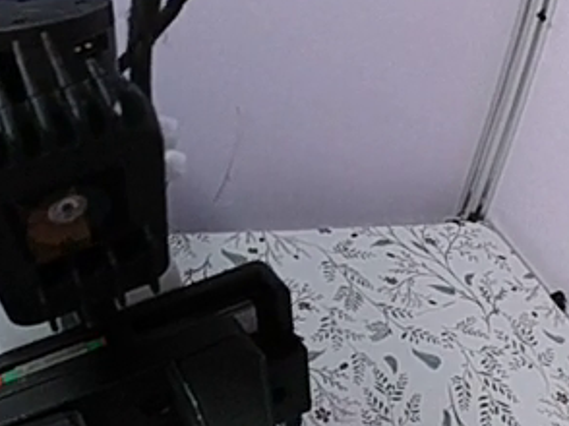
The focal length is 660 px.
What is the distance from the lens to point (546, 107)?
2.518 ft

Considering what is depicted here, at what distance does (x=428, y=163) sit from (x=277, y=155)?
0.689 feet

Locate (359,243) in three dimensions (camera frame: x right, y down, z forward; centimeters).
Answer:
(8.6, 3.4, 75.8)

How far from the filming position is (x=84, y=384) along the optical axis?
14.1 centimetres

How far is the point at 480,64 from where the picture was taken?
0.789 m

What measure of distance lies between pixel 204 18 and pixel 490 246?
1.448 feet

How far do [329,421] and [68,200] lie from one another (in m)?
0.466

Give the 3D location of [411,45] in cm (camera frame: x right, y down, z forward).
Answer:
(14.9, -19.5, 74.6)

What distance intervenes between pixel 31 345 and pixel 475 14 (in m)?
0.714

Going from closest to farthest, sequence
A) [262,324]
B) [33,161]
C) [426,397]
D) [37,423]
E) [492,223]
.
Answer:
[33,161]
[37,423]
[262,324]
[426,397]
[492,223]

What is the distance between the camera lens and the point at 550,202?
30.25 inches

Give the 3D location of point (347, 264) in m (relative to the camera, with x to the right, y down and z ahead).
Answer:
(0.069, 0.056, 0.718)

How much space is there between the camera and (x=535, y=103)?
0.786m

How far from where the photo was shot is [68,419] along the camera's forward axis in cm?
13.3

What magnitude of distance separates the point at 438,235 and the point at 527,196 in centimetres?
13.2

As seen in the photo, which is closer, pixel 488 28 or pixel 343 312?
pixel 343 312

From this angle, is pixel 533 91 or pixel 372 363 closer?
pixel 372 363

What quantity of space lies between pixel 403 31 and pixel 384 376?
38.9 cm

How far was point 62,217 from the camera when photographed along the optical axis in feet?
0.344

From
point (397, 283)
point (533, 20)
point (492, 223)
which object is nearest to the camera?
point (397, 283)

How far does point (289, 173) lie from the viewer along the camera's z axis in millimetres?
794

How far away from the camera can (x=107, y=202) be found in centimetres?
10.7

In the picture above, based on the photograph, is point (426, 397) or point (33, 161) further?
point (426, 397)
